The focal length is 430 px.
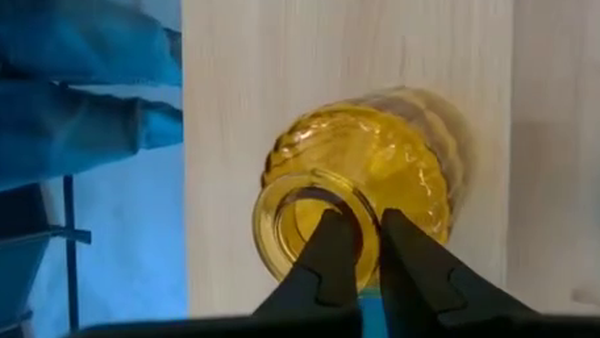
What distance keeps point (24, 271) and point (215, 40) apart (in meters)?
2.307

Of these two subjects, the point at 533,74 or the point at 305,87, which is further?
the point at 533,74

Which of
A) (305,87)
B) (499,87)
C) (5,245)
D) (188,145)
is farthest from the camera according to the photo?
(5,245)

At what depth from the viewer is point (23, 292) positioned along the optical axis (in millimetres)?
2151

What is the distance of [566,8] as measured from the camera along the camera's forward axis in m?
0.293

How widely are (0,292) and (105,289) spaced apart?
578 millimetres

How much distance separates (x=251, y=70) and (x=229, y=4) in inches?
1.74

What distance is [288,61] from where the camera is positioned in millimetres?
246

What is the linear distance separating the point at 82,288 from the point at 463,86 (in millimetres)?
2179

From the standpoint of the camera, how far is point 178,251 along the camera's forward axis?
167.1cm

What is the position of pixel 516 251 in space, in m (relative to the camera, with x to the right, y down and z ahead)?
(0.167, 0.064, 0.322)

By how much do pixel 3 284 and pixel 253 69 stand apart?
2332mm

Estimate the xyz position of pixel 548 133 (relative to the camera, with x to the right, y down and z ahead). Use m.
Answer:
(0.182, -0.026, 0.305)

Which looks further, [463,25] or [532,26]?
[532,26]

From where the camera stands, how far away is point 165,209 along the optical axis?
1693mm

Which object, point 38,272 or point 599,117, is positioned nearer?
point 599,117

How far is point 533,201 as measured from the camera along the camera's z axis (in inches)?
12.33

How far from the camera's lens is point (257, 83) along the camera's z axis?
0.258m

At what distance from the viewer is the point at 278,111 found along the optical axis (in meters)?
0.252

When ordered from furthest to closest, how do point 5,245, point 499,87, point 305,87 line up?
1. point 5,245
2. point 305,87
3. point 499,87

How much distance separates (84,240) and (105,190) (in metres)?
0.283

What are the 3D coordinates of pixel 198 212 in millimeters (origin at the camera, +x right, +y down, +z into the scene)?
(-67, 29, 287)

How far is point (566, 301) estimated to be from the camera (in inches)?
12.08
